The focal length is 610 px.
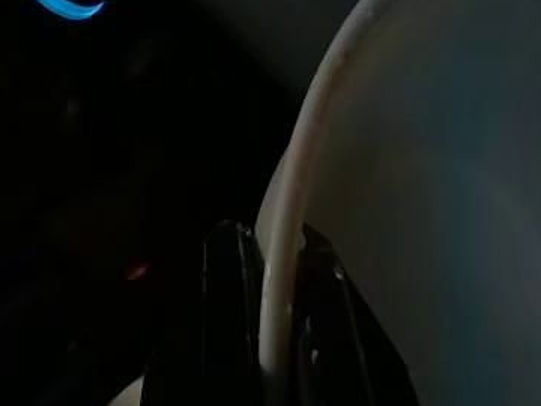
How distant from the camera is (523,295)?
6.15 inches

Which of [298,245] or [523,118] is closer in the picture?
[298,245]

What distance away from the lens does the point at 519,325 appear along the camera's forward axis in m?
0.15

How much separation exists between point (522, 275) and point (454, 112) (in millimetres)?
47

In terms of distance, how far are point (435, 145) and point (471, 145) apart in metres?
0.01

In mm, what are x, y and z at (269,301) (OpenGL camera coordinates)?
(0, -12, -79)

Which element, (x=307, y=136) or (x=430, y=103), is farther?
(x=430, y=103)

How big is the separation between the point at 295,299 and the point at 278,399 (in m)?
0.01

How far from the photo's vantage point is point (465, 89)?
13.7 centimetres

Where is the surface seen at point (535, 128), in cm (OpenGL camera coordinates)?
(6.3, 1.8, -15.1)

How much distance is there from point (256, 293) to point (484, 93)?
0.09 metres

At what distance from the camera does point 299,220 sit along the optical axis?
8.2 centimetres

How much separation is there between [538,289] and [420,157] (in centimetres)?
5.1

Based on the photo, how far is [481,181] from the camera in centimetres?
14.9

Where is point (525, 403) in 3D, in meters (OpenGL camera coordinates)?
(0.059, -0.047, -0.152)

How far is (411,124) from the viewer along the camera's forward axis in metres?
0.13

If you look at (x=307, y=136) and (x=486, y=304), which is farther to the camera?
(x=486, y=304)

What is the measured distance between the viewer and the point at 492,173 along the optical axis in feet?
0.49

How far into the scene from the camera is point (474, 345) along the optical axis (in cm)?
14.7

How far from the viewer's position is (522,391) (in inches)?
6.01
